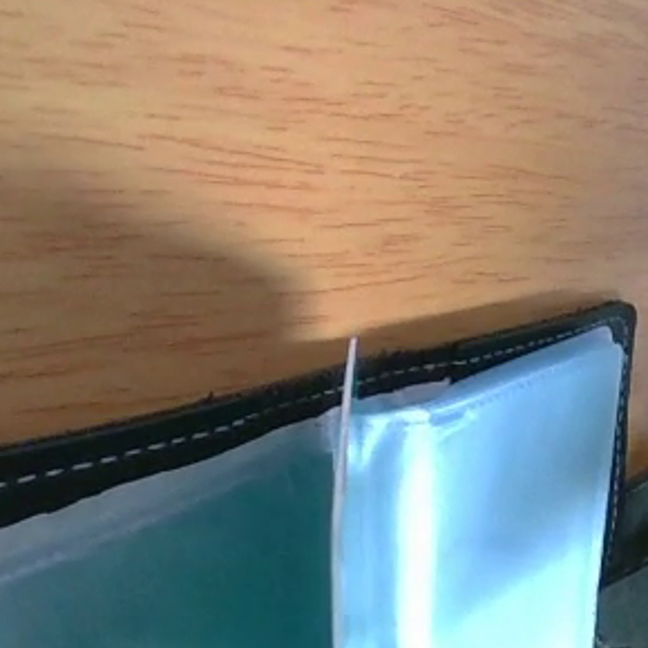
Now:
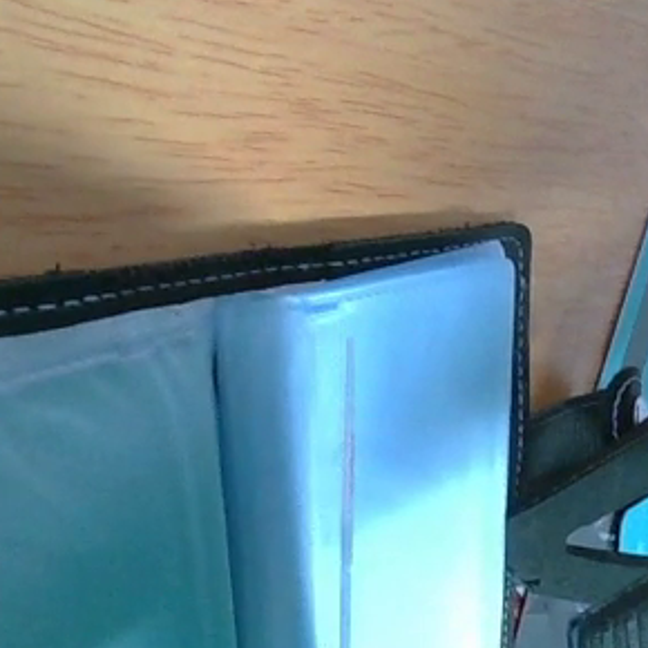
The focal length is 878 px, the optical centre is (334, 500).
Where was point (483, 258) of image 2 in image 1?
[593, 345]
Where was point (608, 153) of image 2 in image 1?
out of view
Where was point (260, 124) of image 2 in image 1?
[397, 227]
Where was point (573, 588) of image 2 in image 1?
out of view
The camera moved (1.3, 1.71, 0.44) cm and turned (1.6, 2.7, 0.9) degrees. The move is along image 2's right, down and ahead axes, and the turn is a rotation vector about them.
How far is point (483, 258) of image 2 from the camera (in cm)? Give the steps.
In image 1: (593, 345)
Lens distortion: small
Corrected for the turn = (593, 345) rotated by (-1.6, -2.7, -0.9) degrees = (545, 368)
Parallax in y = 368 - 258 = 110 px
Pixels from centre = 368 - 500 = -132 px
Depth = (focal length × move down - pixels from centre × move ahead) / parallax = (878 × 1.71 - (-132) × 0.44) / 110 = (1501.38 - (-58.08)) / 110 = 1559.46 / 110 = 14.2 cm
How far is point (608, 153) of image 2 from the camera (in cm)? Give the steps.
In image 1: out of view, so can't triangulate
Estimated depth ≈ 19.0 cm
